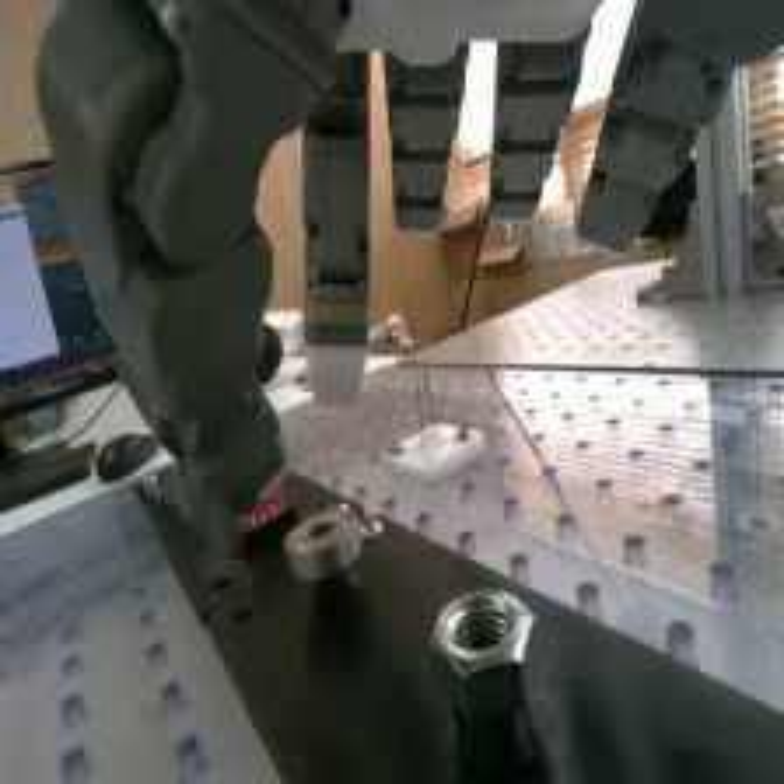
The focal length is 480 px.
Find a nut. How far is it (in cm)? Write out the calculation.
Pixel: (477, 670)
Edges: (431, 646), (521, 658)
Apparent size = sqrt((521 - 431)^2 + (658 - 646)^2) = 91 px
True size: about 1.7 cm
Depth = focal length * true size / apparent size = 480 * 1.7 / 91 = 9.0 cm
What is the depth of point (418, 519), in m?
0.19
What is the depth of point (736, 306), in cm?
35.2
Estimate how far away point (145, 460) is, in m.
0.68
